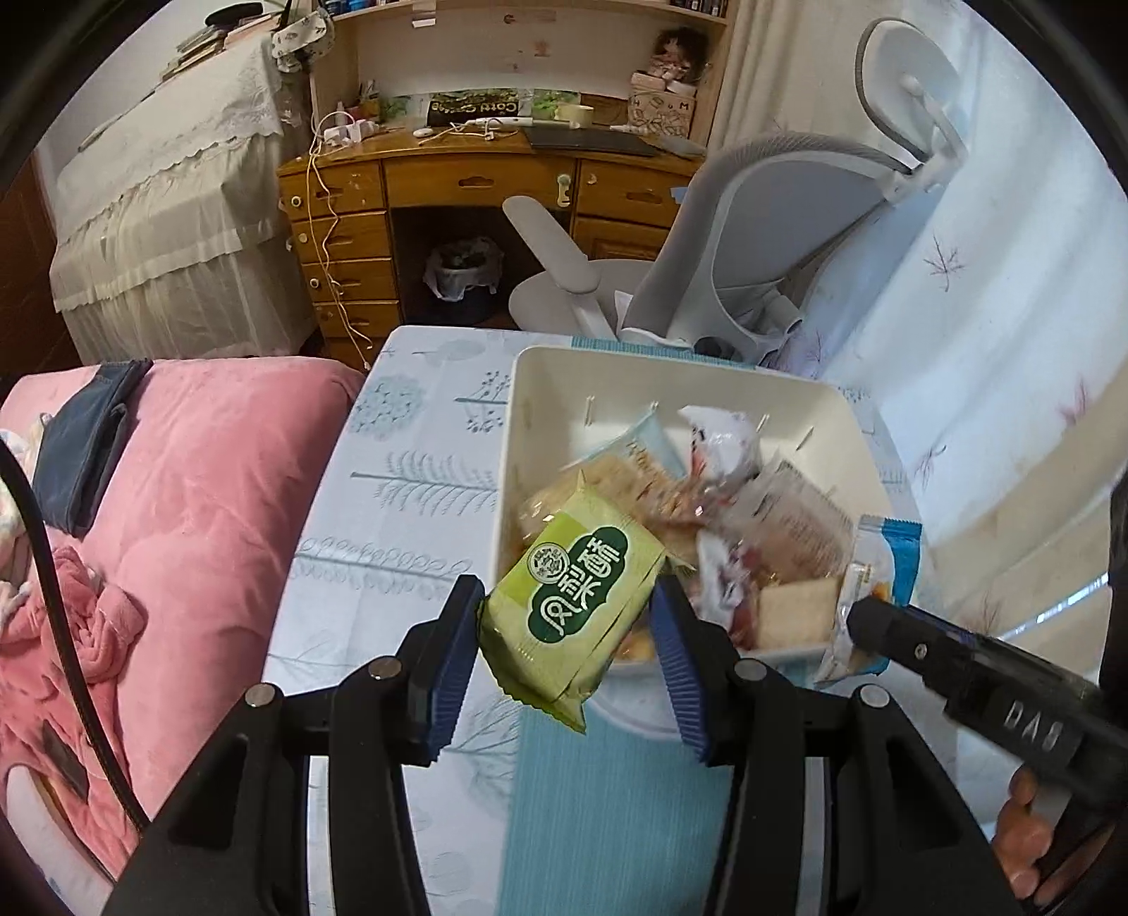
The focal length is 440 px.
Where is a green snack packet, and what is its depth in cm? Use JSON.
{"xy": [575, 599], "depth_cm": 11.2}
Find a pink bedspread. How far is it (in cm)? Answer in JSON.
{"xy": [197, 494], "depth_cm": 47.1}
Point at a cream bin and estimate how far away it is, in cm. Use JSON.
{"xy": [543, 372], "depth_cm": 36.3}
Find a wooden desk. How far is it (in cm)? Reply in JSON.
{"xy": [436, 182], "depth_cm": 87.0}
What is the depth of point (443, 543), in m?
0.341
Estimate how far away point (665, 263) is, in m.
0.470
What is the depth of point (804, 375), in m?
0.733
